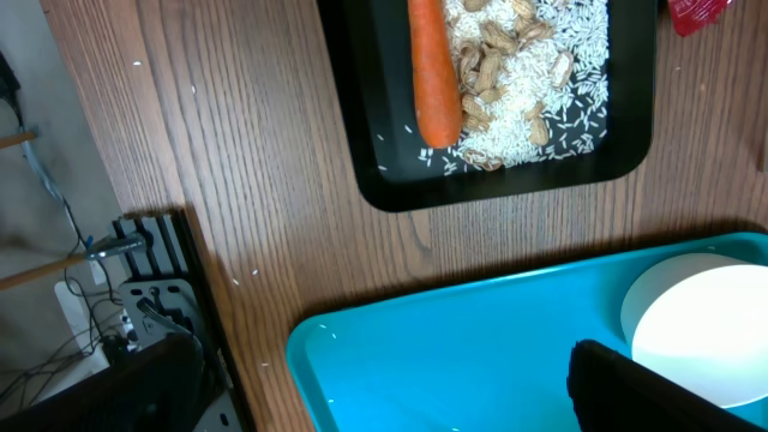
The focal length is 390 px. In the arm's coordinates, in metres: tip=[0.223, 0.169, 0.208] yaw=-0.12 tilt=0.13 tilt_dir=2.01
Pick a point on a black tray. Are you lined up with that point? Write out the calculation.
Black tray: at (366, 30)
Going straight down, the gripper lands at: (404, 166)
Gap right in the picture: about -0.028 m
Gap up in the picture: about 0.093 m
Picture right, in the arm's axes = (cos(yaw), sin(yaw)) = (cos(-0.12), sin(-0.12)) = (0.993, -0.120)
Picture up, in the arm's axes = (-sin(yaw), cos(yaw)) = (0.120, 0.993)
Move = gap right * picture right + gap up * picture up = -0.028 * (0.993, -0.120) + 0.093 * (0.120, 0.993) = (-0.017, 0.096) m
Target = tip + move = (0.223, 0.169) + (-0.017, 0.096) = (0.206, 0.265) m
Distance to move = sqrt((-0.017)^2 + 0.096^2) = 0.097 m
Lined up (within 0.02 m)? 0.097 >= 0.02, so no
